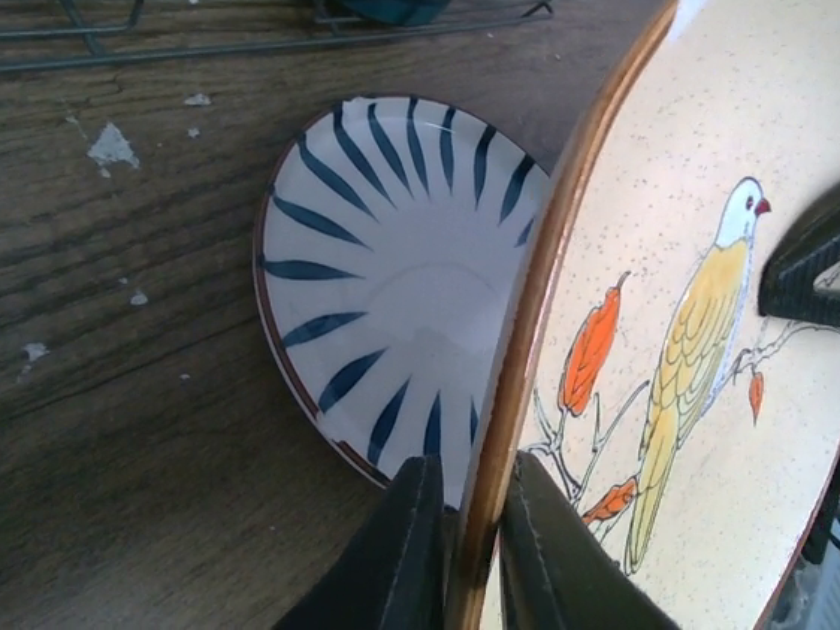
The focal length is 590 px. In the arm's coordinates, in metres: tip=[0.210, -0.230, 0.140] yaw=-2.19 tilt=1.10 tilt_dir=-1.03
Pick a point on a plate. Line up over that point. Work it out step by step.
Plate: pixel (701, 287)
Where the gripper would land: (222, 547)
Offset right in the image ~ 0.059 m
Offset up in the image ~ 0.050 m
Image right, in the arm's axes = (cos(yaw), sin(yaw)) = (cos(-2.19), sin(-2.19)) = (-0.580, -0.814)
Image up, in the arm's axes = (-sin(yaw), cos(yaw)) = (0.814, -0.580)
Move = offset right * image right + offset up * image up = 0.059 * (-0.580, -0.814) + 0.050 * (0.814, -0.580) = (0.006, -0.077) m
Goal = tip + move = (0.210, -0.230) + (0.006, -0.077) = (0.216, -0.307) m
Distance to move = sqrt(0.006**2 + (-0.077)**2) = 0.077 m
Already lined up (within 0.02 m)? 0.077 >= 0.02, so no
